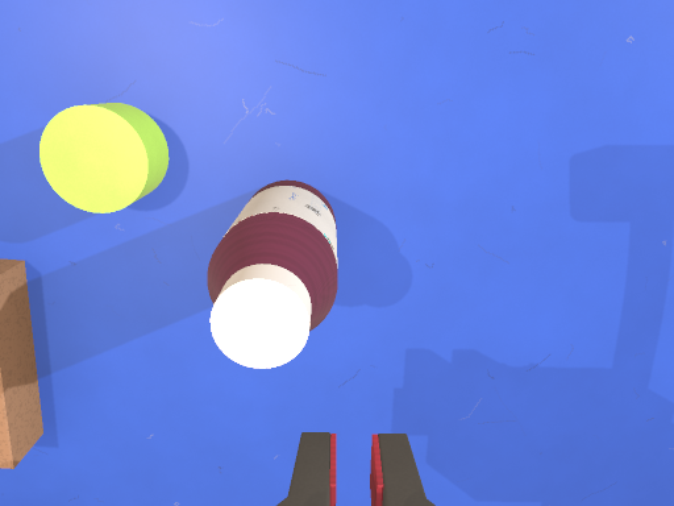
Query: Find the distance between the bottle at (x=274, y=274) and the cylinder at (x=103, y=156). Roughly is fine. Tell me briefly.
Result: Just about 12 cm.
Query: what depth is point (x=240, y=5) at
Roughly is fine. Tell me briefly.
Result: Maybe 23 cm.
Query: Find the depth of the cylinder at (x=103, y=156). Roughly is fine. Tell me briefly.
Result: About 22 cm.
